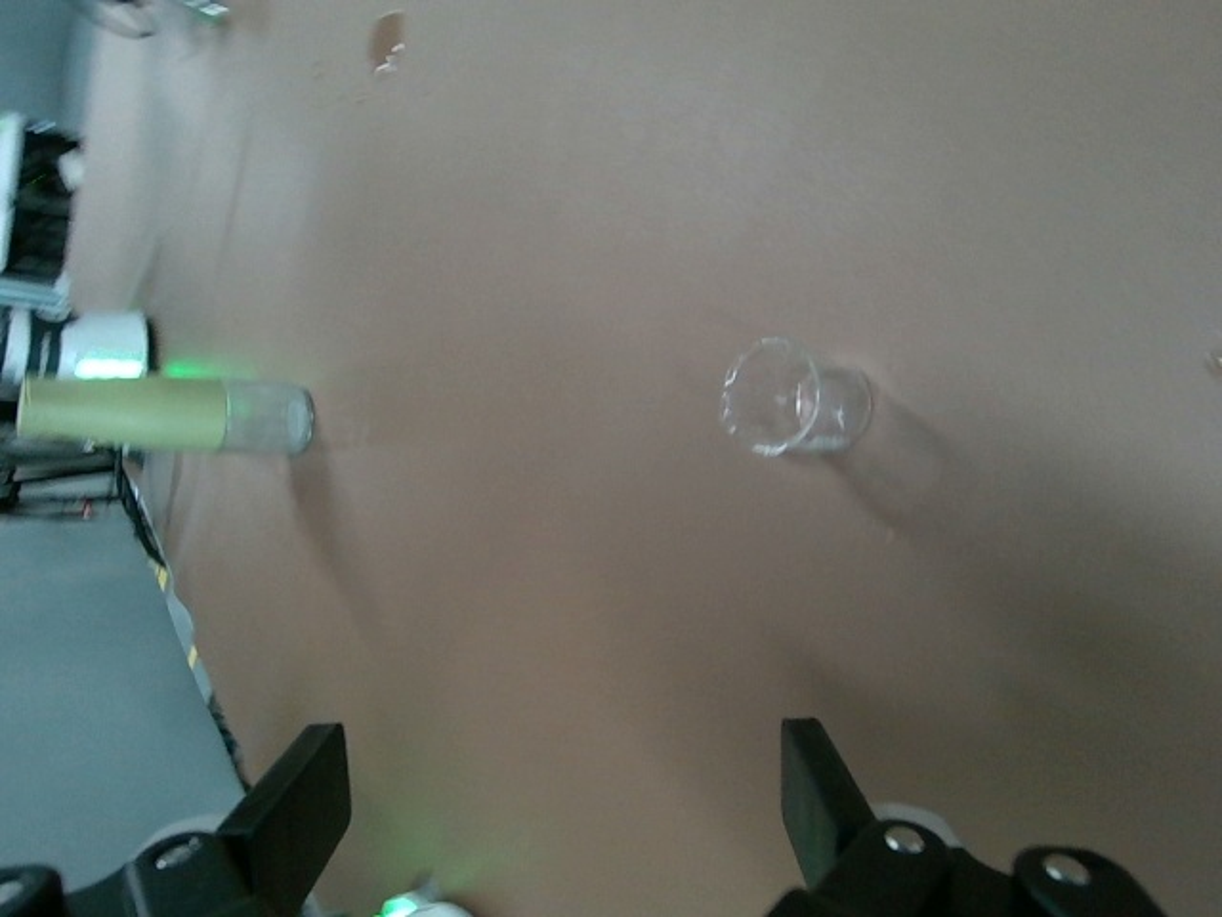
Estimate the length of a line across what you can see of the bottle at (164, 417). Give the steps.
Actual size ≈ 6.8 cm
Opposite edges: (164, 452), (166, 378)
Size in the image = sqrt((166 - 164)^2 + (452 - 378)^2) = 74 px
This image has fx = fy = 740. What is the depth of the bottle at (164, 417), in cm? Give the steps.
Depth = focal length * actual size / size in the image = 740 * 6.8 / 74 = 68.0 cm
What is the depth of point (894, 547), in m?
0.346
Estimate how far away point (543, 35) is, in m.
0.526
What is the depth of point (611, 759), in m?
0.465
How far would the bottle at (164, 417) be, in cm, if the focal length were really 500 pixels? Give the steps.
Depth = focal length * actual size / size in the image = 500 * 6.8 / 74 = 45.9 cm
